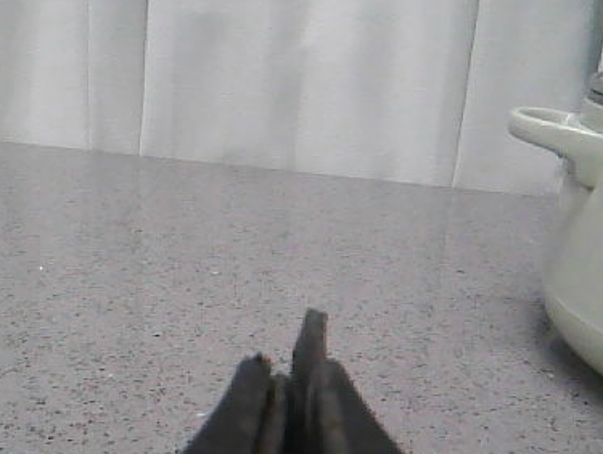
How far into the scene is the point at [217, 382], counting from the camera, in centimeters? The camera is 36.6 centimeters from the point at [217, 382].
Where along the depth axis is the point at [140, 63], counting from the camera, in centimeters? Its depth is about 76.3 centimeters.
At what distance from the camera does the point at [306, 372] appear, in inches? I'd estimate 4.7 inches.
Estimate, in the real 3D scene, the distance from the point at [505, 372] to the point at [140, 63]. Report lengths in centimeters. They're about 50.9 centimeters apart.
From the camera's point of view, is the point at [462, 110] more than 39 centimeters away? yep
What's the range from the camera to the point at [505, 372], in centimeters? Close to 38.5 centimeters.
